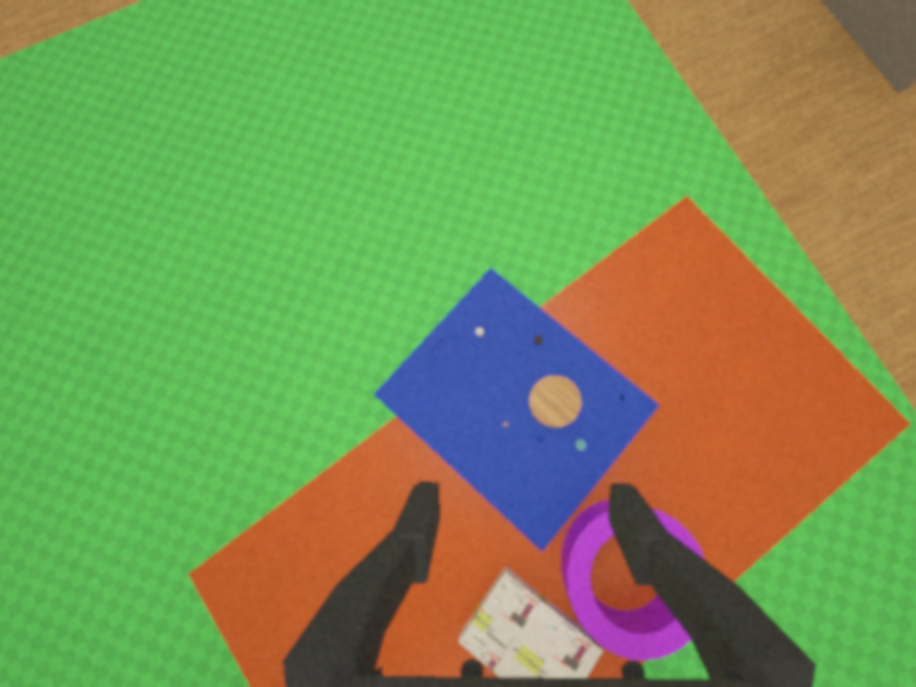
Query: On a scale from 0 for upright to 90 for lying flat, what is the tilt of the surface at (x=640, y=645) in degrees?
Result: 90
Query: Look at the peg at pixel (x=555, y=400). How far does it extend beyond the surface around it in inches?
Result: 0.4
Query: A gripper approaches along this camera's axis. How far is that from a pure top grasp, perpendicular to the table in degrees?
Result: 14
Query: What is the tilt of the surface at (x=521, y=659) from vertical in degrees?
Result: 90
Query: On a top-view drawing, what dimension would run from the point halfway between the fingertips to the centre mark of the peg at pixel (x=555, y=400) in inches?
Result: 2.8
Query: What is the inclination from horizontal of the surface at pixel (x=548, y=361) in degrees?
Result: 0
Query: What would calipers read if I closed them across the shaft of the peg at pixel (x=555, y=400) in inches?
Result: 1.9
